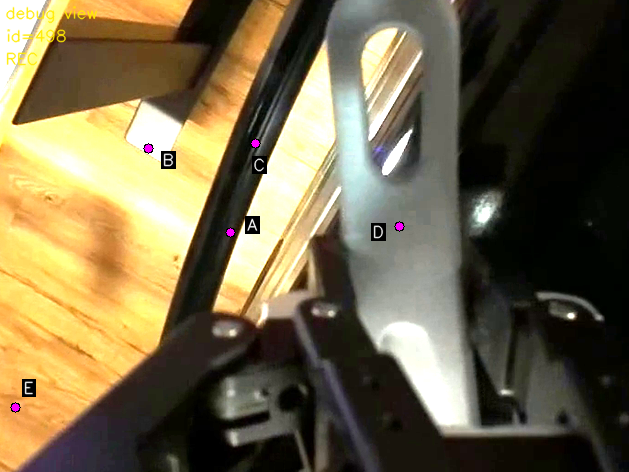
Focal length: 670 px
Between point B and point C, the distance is 32.3 in.
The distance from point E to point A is 47.7 in.
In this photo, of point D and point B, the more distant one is point B.
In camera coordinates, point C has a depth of 13.1 in.
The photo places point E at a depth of 53.4 in.
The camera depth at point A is 13.6 in.
